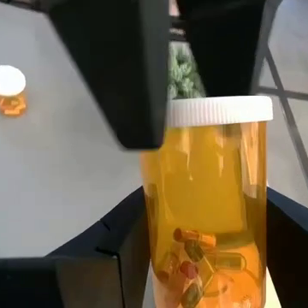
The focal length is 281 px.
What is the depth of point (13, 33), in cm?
47.7
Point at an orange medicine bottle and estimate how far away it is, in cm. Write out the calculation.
Location: (207, 213)
Edge pixels: (145, 201), (266, 201)
Size in the image = 266 - 145 = 121 px
True size ≈ 3.7 cm
Depth = focal length * true size / size in the image = 281 * 3.7 / 121 = 8.6 cm
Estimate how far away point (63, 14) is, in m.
0.066
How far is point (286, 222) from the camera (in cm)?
7.8
